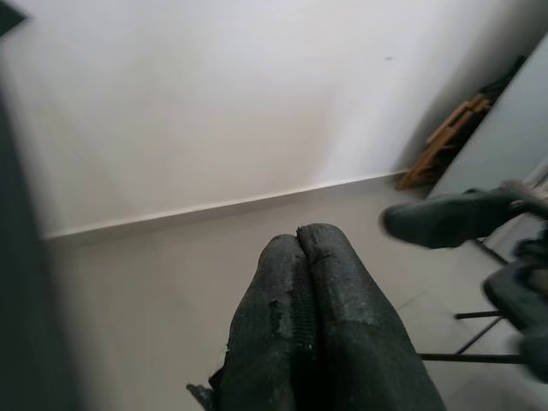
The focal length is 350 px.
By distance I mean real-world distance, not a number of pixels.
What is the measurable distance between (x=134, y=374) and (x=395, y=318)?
0.898 m

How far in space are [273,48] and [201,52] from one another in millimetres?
185

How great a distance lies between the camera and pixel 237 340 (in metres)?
0.064

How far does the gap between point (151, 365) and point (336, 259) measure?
2.918ft

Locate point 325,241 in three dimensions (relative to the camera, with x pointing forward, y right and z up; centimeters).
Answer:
(8.4, 1.2, -0.9)

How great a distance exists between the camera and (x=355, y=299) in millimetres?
65

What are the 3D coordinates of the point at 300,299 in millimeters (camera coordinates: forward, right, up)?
(66, 5, -18)

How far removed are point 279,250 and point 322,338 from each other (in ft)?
0.081

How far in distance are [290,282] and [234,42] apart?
0.866 metres

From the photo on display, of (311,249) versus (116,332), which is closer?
(311,249)

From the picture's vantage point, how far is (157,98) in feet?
2.713

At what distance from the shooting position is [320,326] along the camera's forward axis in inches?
2.52

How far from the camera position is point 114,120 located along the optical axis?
816 millimetres

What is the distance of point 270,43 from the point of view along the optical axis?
871 mm

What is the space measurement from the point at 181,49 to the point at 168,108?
0.140 m

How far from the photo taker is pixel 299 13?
0.858m

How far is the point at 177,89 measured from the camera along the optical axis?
2.745 feet

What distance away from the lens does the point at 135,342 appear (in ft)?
2.765

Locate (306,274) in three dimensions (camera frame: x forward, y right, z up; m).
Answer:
(0.074, 0.006, -0.015)

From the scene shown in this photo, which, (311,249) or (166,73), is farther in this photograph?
(166,73)
